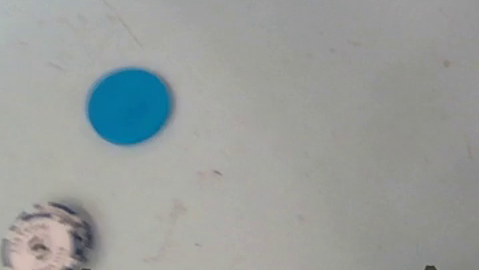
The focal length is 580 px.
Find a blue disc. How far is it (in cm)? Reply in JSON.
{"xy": [128, 99], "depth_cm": 34.6}
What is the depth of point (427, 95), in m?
0.348
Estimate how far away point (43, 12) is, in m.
0.370
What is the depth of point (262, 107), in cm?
34.7
